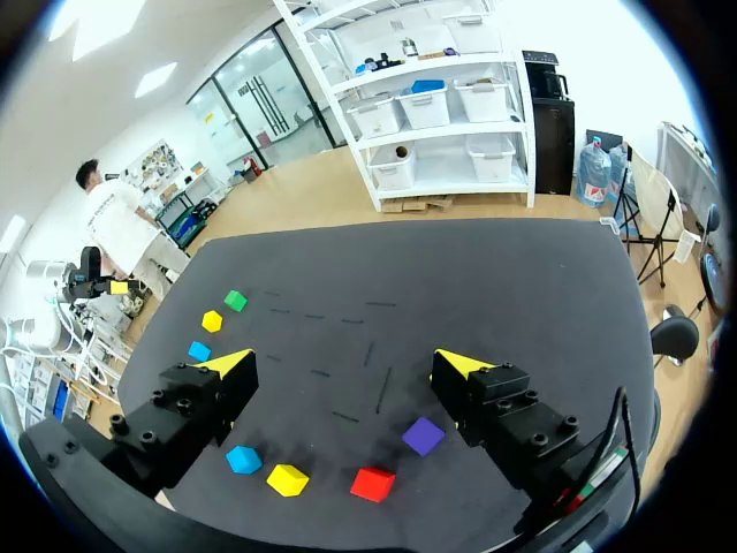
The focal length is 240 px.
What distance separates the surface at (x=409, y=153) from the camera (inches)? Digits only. 54.0
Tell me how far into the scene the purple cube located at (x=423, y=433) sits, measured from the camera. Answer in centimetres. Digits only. 18.1
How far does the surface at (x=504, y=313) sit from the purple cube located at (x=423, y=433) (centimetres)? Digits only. 17.4
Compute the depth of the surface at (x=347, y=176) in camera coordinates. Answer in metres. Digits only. 2.430
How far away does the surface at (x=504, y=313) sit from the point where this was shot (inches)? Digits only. 10.1
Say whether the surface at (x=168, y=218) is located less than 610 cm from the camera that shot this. Yes.
